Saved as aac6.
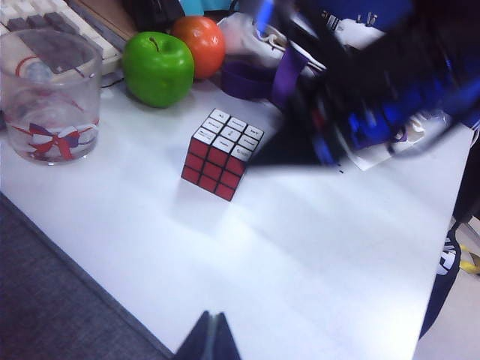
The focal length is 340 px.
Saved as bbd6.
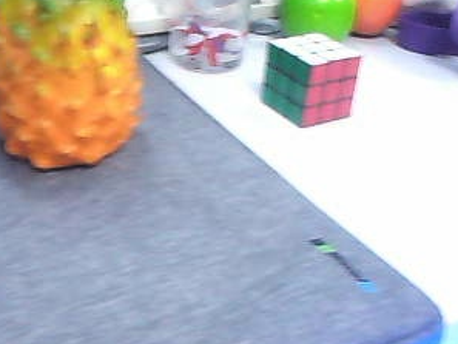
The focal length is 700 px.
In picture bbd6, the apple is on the right.
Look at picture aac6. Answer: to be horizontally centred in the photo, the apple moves right.
